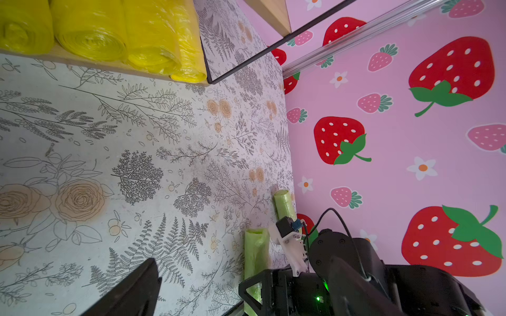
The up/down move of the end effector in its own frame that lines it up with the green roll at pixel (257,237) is 188 mm down.
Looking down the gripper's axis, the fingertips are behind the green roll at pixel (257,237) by 185 mm.
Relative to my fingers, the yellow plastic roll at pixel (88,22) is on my left.
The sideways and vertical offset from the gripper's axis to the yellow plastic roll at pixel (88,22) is 138 mm to the left and 122 mm up.
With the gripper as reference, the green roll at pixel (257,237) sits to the right.
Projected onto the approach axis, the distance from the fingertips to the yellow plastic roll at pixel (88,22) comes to 128 mm.
